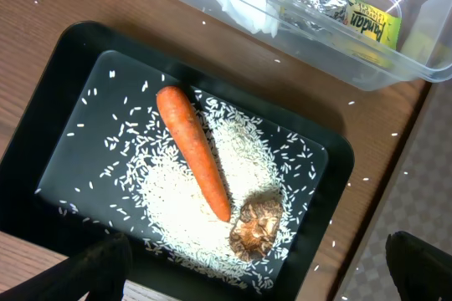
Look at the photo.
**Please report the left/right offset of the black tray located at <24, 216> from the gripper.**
21.0cm left.

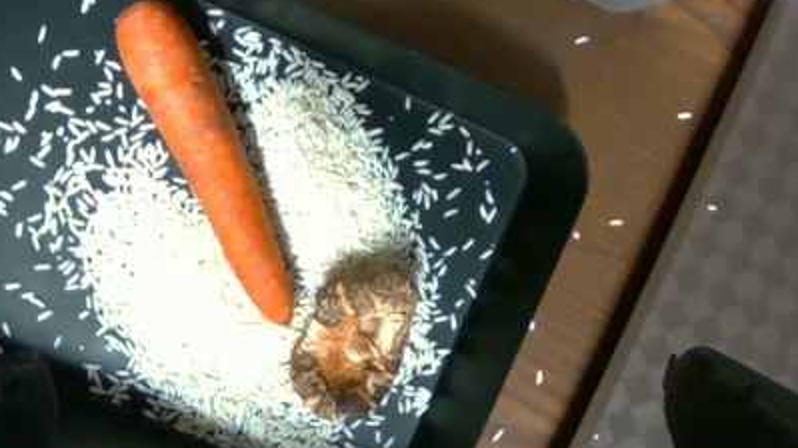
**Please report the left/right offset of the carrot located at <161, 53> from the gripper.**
7.3cm left.

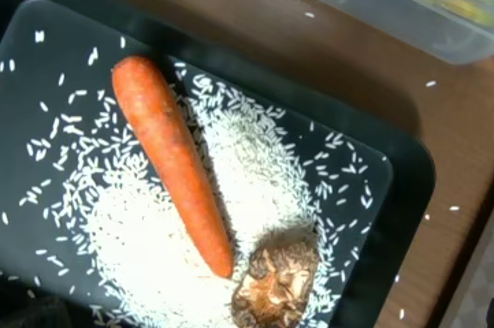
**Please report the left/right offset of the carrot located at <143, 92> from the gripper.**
7.3cm left.

